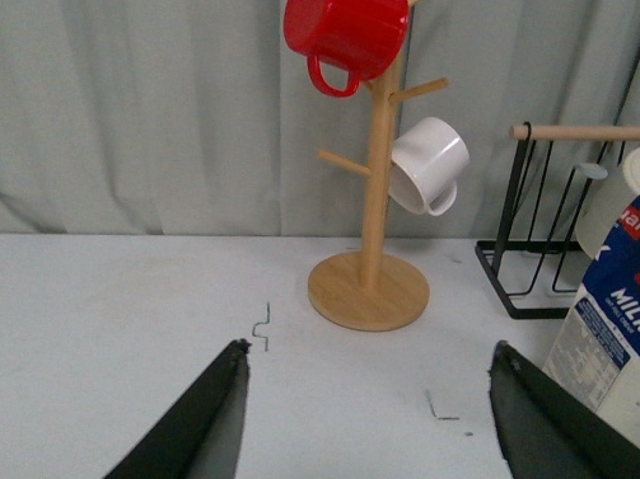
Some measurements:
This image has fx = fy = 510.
1. Is the spot at pixel [379, 43] further away from the camera than the spot at pixel [293, 229]? Yes or no?
no
2. Is it the spot at pixel [439, 145] or the spot at pixel [34, 418] that's closer to the camera? Tell me briefly.
The spot at pixel [34, 418], I think.
3. From where the camera sits, does the spot at pixel [504, 111] lie nearer than the spot at pixel [59, 225]? Yes or no?
yes
4. Is the gap between the camera and the spot at pixel [381, 114] smaller than 72 cm? Yes or no?
yes
5. In the actual world, the spot at pixel [293, 229] is how far from the spot at pixel [504, 111]? Tell me briefly.
approx 27 cm
